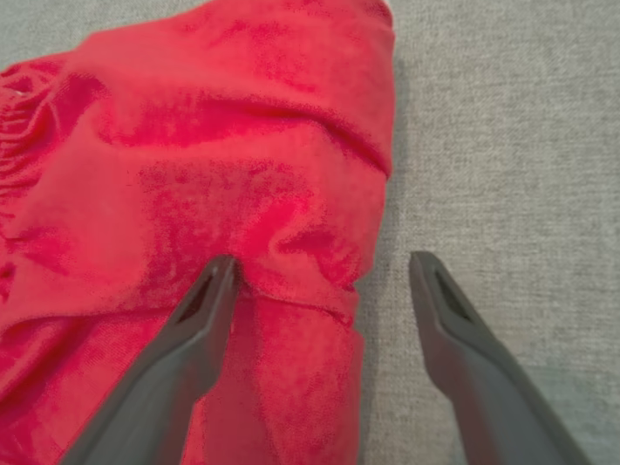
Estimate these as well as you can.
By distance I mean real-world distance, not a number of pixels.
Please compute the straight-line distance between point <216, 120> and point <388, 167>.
It's about 0.045 m.

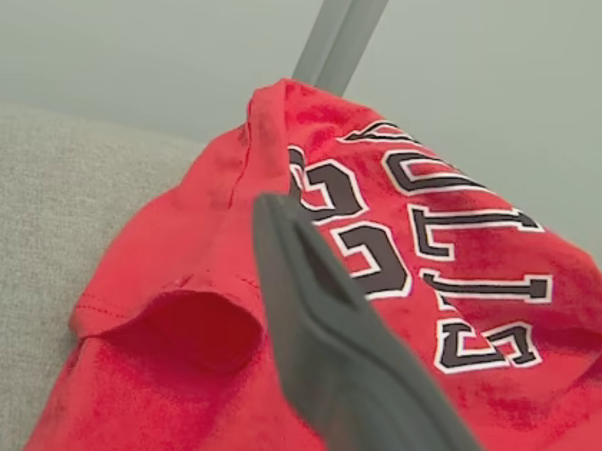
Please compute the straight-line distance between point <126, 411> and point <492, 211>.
It's about 0.198 m.

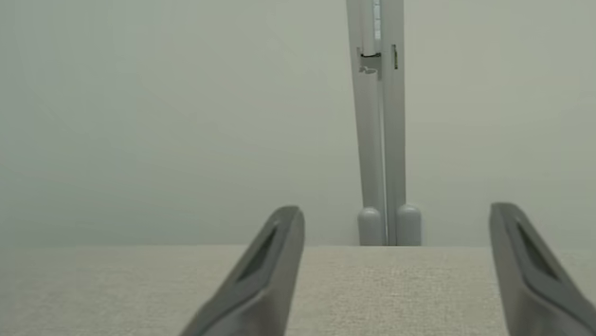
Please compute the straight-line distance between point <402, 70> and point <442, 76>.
It's about 0.059 m.

